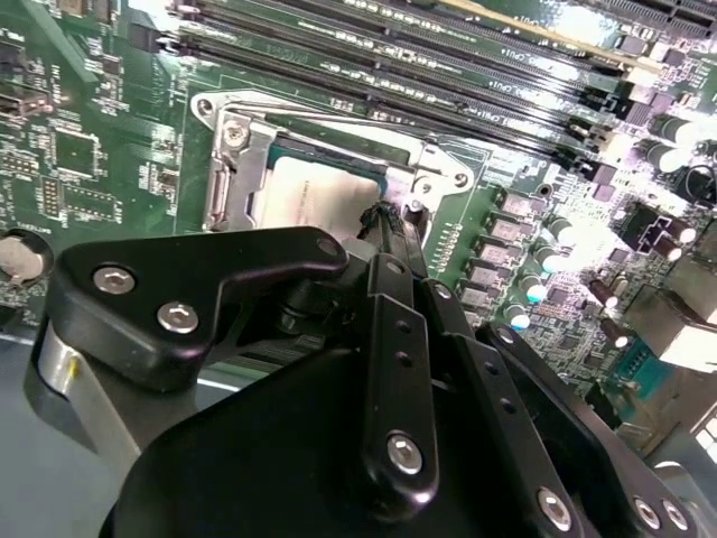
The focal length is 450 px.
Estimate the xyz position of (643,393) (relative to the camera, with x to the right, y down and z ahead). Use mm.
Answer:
(130, 58, 199)

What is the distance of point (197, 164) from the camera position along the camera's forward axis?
6.45 inches

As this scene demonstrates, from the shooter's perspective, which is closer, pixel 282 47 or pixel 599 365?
pixel 282 47

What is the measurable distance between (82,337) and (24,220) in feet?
0.47

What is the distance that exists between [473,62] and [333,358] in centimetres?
11.0

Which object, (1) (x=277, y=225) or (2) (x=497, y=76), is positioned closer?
(2) (x=497, y=76)

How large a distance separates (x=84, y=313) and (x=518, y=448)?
2.83 inches

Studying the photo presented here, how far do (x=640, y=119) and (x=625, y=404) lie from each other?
0.432 ft

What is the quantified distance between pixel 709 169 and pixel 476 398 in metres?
0.13

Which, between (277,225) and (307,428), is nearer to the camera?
(307,428)

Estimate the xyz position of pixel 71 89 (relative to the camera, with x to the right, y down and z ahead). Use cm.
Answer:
(-9.9, -6.1, 15.2)

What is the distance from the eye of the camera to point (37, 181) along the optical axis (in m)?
0.17

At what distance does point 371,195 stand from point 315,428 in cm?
10.9

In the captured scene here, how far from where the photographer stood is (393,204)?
16.6 centimetres

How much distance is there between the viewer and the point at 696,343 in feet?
0.53

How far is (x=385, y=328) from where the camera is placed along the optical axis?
89 millimetres

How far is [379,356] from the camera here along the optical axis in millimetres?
80

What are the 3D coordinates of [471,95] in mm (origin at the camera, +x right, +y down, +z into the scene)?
(38, -57, 149)

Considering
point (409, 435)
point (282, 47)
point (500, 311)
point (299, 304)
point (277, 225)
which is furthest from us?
point (500, 311)

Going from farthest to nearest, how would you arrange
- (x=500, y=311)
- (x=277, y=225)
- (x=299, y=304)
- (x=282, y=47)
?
1. (x=500, y=311)
2. (x=277, y=225)
3. (x=282, y=47)
4. (x=299, y=304)

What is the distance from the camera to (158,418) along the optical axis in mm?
66

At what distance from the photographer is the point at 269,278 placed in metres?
0.10

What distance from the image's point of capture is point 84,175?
16.7 centimetres
